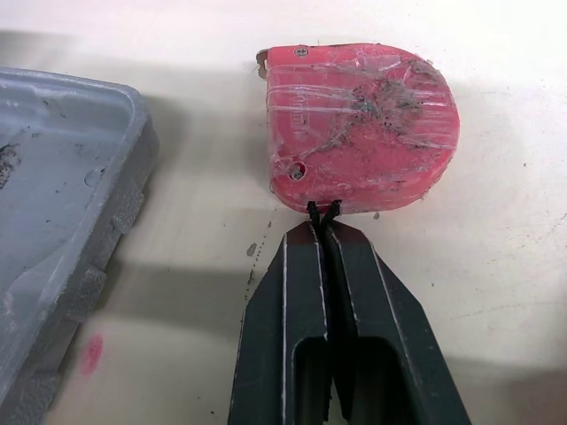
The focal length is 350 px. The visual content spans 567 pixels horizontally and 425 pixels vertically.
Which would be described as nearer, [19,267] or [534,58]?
[19,267]

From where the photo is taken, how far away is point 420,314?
0.209 feet

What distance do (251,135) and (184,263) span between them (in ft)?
0.16

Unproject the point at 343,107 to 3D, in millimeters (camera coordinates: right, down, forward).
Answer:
(18, -32, 103)

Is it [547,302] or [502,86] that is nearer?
[547,302]

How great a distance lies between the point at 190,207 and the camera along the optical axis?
0.364 ft

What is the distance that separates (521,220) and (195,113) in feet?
0.37

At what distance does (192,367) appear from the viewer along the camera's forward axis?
3.55 inches

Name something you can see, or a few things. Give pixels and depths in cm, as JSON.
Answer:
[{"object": "red tape measure", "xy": [359, 125], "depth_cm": 9.9}]

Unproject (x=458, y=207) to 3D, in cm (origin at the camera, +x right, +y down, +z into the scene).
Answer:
(5.4, -0.2, 10.6)

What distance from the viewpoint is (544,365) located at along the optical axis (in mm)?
85

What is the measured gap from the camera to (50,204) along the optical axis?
0.11m

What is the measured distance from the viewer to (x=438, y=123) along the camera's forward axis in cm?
9.8

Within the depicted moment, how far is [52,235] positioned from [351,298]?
0.301ft

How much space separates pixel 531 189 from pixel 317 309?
0.09 m

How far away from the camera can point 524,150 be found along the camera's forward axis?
0.369 feet

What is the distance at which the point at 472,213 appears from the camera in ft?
0.34

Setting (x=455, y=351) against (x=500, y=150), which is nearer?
(x=455, y=351)
